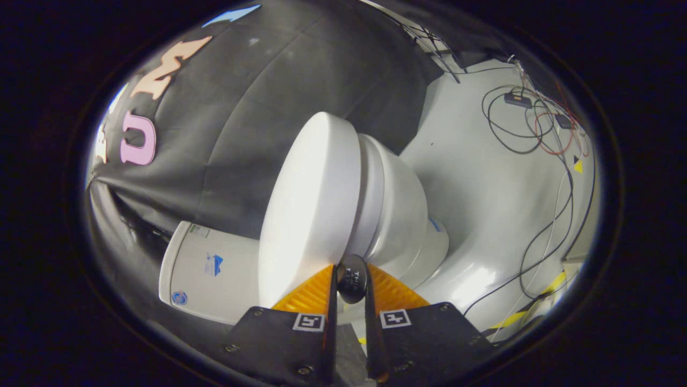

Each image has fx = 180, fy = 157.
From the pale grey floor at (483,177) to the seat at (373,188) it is 33.2 centimetres.
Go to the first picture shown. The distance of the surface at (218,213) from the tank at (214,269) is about 33.6 centimetres.
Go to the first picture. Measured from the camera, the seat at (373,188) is 14.2 centimetres away.
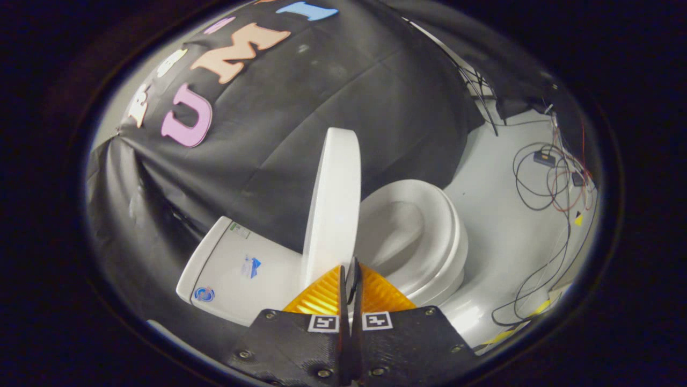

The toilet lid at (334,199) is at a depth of 13.5 centimetres.
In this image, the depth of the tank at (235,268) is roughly 34.5 centimetres.
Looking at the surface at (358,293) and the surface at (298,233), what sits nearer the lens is the surface at (358,293).
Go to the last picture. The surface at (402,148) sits 58.1 centimetres from the camera.
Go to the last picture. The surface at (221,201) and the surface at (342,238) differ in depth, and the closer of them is the surface at (342,238).
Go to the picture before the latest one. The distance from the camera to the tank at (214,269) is 33.4 centimetres.
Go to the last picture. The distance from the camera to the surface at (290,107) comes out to 46.6 centimetres.
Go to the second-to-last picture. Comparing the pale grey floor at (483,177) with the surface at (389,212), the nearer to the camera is the surface at (389,212).
